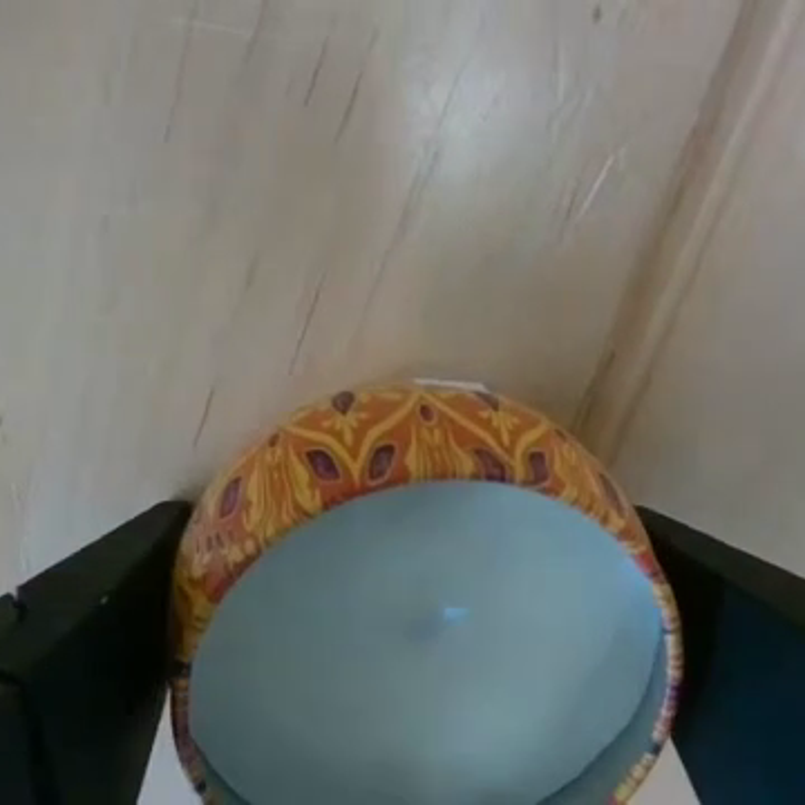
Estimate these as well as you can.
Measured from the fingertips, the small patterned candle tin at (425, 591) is 1 inch away.
